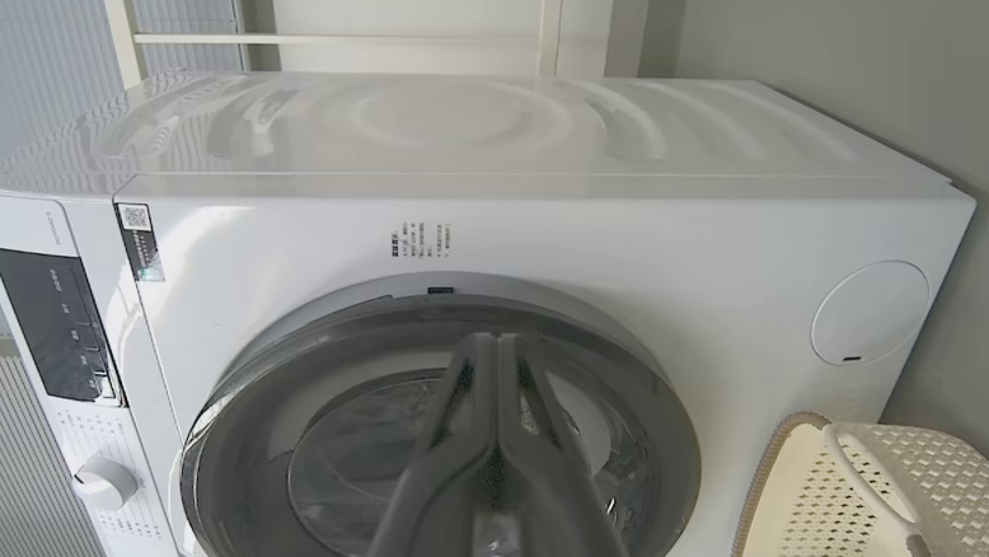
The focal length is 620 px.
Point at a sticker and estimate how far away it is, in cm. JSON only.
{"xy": [418, 240], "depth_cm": 46.7}
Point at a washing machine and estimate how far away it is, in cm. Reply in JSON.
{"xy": [266, 230], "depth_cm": 45.7}
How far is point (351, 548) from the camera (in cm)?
63.7
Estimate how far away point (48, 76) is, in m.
1.186
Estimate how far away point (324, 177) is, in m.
0.482
